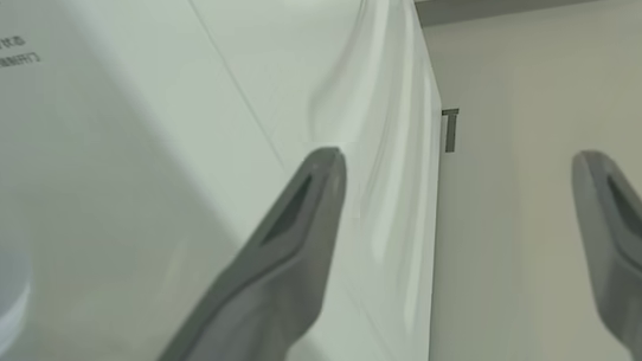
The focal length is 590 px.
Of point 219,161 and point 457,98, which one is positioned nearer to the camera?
point 219,161

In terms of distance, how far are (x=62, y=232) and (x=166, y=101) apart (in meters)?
0.083

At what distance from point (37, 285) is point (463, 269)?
37.6 cm

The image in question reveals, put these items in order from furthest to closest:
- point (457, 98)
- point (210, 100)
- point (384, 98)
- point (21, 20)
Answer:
point (457, 98) > point (384, 98) > point (210, 100) > point (21, 20)

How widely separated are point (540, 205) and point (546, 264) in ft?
0.230

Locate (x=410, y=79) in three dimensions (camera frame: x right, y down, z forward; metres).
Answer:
(0.083, -0.096, 0.548)

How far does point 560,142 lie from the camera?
623 millimetres

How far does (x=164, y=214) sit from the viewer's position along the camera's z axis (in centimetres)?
23.7

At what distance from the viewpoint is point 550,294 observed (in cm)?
51.2

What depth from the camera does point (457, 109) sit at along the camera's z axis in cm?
71.7

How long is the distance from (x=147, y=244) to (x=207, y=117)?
60 mm

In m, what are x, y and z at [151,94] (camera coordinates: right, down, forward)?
(-0.054, -0.029, 0.200)

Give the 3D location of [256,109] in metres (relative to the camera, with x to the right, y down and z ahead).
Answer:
(-0.028, -0.032, 0.264)

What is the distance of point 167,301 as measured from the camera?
0.286 metres

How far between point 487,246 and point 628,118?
0.227 meters

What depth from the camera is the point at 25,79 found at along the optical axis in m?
0.195

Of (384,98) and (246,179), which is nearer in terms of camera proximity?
(246,179)

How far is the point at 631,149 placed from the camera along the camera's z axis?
0.581 meters

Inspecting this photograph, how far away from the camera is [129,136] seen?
0.681 feet

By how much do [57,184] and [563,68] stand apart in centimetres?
63.4

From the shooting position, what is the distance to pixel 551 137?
63.3 centimetres

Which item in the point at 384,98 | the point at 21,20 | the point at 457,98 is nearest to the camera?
the point at 21,20
